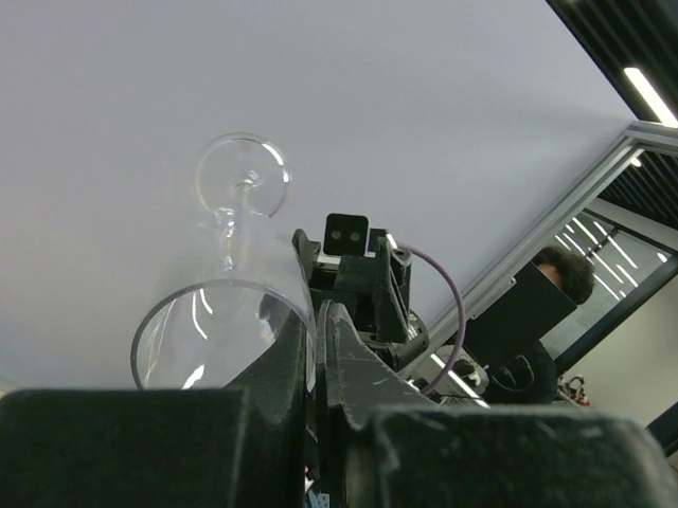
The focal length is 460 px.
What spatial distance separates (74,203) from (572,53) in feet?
2.484

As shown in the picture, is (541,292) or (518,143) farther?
(541,292)

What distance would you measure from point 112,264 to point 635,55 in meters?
3.112

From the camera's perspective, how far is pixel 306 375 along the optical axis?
3.69 inches

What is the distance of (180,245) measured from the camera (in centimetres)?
70.2

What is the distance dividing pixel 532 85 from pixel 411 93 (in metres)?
0.181

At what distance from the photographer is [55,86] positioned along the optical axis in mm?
592

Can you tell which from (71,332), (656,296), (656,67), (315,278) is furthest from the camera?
(656,296)

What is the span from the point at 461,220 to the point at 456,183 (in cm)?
6.4

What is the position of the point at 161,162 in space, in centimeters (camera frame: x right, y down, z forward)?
(-25.7, -13.2, 64.9)

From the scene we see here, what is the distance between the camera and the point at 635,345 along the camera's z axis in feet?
13.986

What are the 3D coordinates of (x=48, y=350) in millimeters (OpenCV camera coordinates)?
(-483, 161, 733)

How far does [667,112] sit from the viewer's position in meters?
2.878

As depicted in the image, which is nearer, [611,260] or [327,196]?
[327,196]

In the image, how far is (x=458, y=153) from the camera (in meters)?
0.703

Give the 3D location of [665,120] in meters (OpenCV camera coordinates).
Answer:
(2.036, -0.836, 2.913)

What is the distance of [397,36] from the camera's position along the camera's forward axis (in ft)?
2.049

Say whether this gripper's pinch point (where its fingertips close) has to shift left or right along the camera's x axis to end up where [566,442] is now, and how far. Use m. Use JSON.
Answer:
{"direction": "right", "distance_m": 0.022}

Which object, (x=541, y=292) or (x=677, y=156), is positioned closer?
(x=677, y=156)

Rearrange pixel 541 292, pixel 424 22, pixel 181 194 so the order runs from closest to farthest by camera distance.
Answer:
pixel 424 22 → pixel 181 194 → pixel 541 292

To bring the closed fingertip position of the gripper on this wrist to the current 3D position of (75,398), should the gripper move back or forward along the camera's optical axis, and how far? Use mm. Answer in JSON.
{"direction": "back", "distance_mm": 116}

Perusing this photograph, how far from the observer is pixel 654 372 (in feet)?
13.578

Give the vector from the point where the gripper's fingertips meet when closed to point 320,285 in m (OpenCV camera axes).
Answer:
(-0.010, 0.007, 0.232)

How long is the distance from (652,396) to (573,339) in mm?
775

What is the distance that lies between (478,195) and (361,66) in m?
0.272

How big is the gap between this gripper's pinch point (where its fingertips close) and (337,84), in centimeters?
55.2

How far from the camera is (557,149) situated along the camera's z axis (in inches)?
28.58
